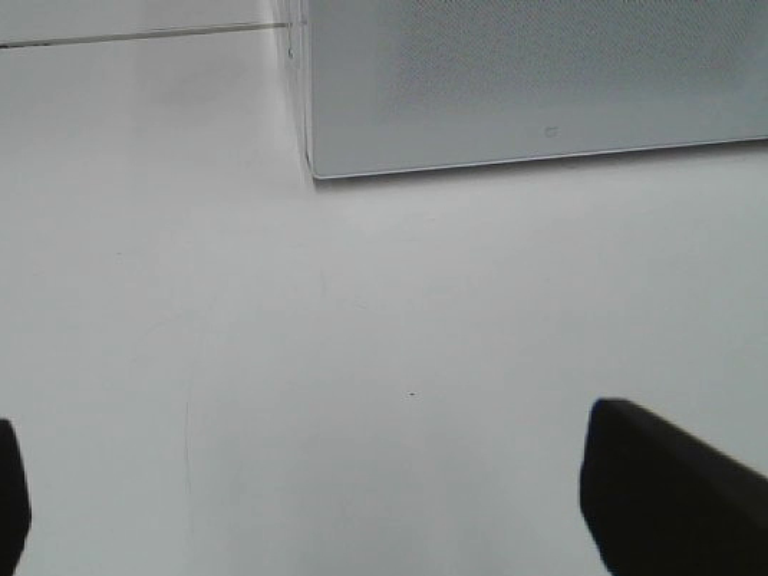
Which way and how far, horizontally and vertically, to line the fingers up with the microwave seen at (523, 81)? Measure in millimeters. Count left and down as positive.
-155, -48
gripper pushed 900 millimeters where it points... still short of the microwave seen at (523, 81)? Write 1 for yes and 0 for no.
0
